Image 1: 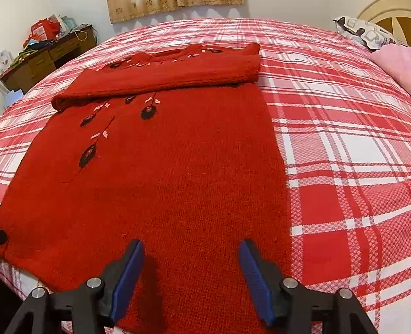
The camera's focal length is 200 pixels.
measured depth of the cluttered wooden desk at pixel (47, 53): 1.265 m
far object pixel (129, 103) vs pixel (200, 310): Pixel (129, 103)
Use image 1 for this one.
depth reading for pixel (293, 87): 0.259 m
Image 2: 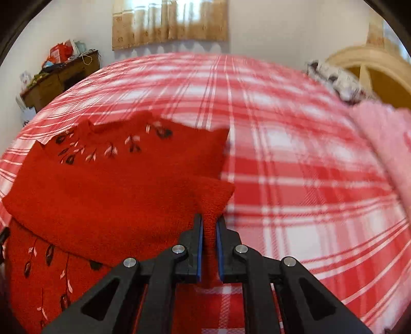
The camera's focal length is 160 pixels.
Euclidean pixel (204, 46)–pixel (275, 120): 1.821 m
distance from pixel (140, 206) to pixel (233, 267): 0.108 m
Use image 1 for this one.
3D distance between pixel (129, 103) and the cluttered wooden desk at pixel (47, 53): 2.022 m
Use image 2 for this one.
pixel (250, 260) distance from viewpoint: 0.071 m
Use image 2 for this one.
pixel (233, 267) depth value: 0.072 m
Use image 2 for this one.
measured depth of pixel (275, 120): 0.271 m
